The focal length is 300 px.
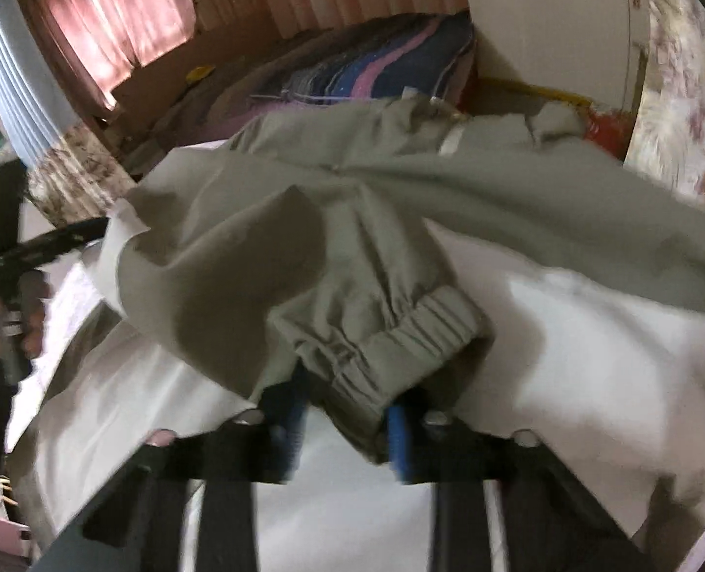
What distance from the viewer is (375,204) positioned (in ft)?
0.44

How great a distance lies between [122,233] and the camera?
0.450 ft

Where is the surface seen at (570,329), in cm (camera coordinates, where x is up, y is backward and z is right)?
(-2.5, -13.7, 12.3)

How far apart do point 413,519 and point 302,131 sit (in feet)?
0.99

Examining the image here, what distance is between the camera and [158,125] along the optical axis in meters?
1.67

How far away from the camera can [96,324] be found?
9.49 inches

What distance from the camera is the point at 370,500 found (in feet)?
0.41

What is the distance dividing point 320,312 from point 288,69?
1.68 metres

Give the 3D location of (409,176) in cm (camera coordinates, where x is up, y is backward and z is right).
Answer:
(8.0, -20.8, 4.2)

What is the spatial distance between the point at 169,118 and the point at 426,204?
228.5 centimetres

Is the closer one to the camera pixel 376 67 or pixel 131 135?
pixel 376 67

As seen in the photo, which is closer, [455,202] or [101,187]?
[455,202]

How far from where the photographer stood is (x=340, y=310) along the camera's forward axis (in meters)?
0.12

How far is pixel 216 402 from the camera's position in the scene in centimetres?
16.1

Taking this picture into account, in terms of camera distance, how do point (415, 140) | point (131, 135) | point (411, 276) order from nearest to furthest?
1. point (411, 276)
2. point (415, 140)
3. point (131, 135)

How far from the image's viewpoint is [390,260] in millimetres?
118

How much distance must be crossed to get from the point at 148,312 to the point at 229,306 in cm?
4.6

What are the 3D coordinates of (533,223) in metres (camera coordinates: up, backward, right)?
(0.041, -0.172, 0.121)

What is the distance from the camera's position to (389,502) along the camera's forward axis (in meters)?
0.12

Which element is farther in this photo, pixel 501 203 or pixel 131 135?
pixel 131 135

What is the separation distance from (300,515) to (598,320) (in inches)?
7.90

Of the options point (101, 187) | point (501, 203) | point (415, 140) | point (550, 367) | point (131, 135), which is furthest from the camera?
point (131, 135)

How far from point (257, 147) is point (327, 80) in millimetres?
1052
